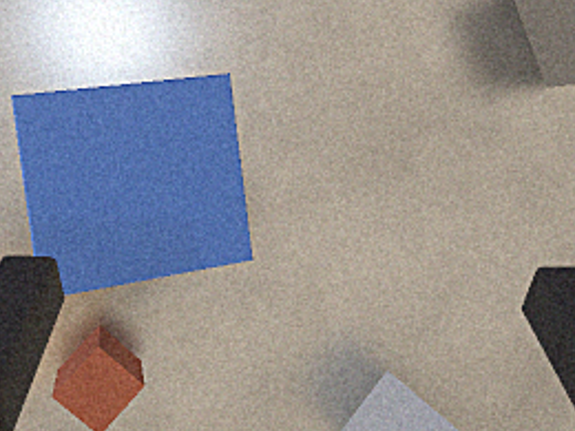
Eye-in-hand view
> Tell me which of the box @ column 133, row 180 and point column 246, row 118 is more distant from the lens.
point column 246, row 118
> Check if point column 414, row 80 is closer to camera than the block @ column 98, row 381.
nope
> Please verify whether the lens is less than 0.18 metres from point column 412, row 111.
nope
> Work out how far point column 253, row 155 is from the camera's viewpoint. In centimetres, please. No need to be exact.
26 centimetres
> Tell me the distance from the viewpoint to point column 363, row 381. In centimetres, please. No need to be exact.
29 centimetres
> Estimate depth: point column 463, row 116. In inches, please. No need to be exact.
11 inches
